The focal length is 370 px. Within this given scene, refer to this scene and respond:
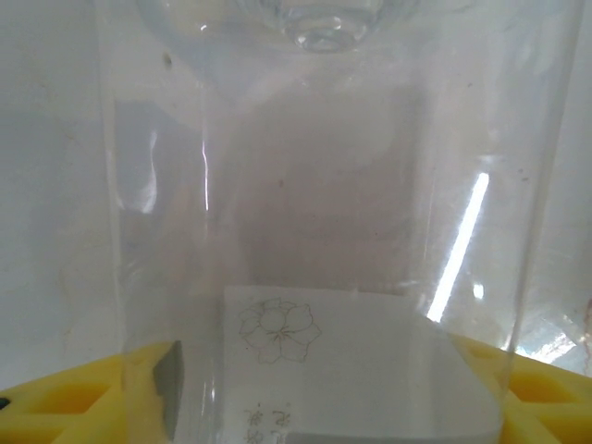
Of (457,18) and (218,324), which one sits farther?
(218,324)

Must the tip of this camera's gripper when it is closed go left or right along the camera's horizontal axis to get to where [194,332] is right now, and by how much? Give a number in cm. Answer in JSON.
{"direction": "left", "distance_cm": 3.2}

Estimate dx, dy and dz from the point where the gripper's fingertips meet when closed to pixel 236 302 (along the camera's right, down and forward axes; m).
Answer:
(-0.019, -0.011, 0.013)

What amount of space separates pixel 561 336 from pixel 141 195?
123 millimetres

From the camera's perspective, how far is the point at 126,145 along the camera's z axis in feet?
0.336

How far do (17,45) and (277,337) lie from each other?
111 millimetres

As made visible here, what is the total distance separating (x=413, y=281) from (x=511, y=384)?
0.036 meters

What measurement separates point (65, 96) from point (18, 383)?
95 mm

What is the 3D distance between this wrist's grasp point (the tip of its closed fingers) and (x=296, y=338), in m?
0.013

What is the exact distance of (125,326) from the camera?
4.41 inches

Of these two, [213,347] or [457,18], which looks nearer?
[457,18]

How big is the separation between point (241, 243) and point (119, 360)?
1.63 inches

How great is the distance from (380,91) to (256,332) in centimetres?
7.5

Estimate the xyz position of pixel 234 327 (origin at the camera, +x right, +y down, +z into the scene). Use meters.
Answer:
(-0.018, 0.032, 0.108)

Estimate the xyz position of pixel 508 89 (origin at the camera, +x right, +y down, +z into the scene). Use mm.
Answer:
(52, -33, 89)

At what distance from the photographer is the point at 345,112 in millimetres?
94

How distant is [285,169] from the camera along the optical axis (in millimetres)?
98

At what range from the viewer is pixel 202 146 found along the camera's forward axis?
0.328 ft

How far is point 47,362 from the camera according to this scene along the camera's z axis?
117mm

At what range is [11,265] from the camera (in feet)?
0.370

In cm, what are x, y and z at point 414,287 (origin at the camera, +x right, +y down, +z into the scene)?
(3.2, 1.8, 10.0)

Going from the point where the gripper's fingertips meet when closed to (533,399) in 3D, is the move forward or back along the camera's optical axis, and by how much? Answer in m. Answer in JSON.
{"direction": "back", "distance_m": 0.031}

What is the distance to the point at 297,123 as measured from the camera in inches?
3.78

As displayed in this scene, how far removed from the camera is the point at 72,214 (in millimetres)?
108
